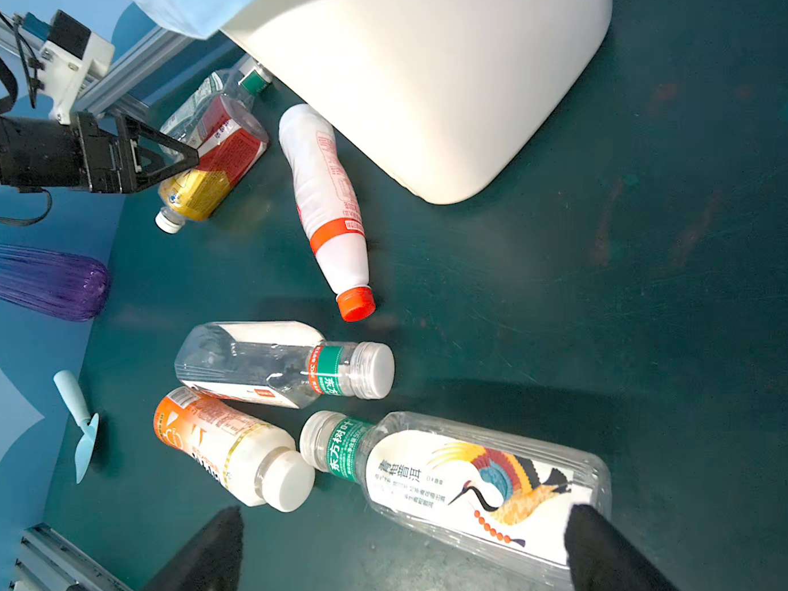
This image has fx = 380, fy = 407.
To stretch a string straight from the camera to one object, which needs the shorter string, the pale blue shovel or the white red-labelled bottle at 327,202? the white red-labelled bottle
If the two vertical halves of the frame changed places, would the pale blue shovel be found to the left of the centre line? no
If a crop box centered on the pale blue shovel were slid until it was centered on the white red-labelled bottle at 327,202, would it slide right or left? right
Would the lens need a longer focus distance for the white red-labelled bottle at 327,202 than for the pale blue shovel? no
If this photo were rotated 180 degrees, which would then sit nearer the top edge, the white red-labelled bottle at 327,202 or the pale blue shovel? the pale blue shovel
